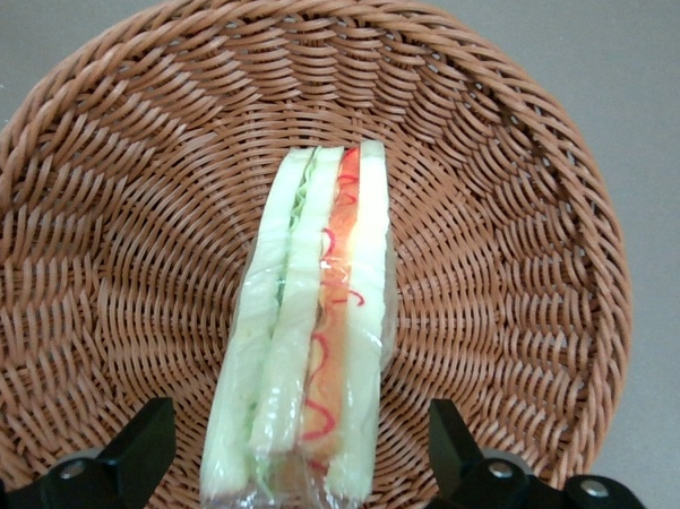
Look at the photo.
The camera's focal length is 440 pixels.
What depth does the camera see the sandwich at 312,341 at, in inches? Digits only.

5.4

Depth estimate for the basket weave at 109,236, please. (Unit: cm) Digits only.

22.4

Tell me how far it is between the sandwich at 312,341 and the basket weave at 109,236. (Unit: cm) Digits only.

14.5

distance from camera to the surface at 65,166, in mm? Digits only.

194

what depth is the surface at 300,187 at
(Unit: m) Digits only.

0.185

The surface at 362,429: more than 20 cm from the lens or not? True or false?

false

